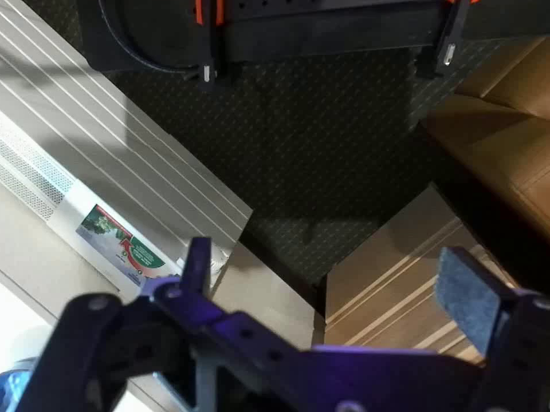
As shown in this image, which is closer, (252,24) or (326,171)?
(252,24)

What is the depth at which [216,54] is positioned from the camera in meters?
0.460

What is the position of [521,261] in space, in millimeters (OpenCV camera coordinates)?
(433, 98, 766)

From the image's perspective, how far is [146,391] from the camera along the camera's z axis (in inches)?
25.09

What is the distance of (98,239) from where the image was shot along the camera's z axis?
0.733 metres

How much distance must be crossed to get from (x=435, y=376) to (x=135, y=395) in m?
0.629

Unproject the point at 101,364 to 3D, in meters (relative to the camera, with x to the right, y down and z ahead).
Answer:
(-0.038, 0.035, 0.090)

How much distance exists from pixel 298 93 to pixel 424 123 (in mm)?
323

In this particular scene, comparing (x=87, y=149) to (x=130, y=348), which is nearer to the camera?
(x=130, y=348)

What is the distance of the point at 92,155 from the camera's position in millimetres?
782

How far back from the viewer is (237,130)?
1.153m

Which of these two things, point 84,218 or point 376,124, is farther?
point 376,124

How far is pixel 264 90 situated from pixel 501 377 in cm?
108.2

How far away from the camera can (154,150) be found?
3.237ft

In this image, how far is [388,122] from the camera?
3.562ft

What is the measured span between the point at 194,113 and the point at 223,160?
15.1 centimetres

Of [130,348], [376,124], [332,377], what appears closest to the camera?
[332,377]

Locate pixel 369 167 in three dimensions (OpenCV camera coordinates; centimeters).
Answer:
(25.0, -10.3, 113.5)

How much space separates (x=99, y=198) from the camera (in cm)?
70.9

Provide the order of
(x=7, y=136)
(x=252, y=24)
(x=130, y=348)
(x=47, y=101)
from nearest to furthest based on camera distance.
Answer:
(x=130, y=348)
(x=252, y=24)
(x=7, y=136)
(x=47, y=101)

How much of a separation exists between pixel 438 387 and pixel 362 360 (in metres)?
0.016

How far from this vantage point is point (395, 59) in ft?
3.399

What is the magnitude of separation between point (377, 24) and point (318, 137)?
27.10 inches
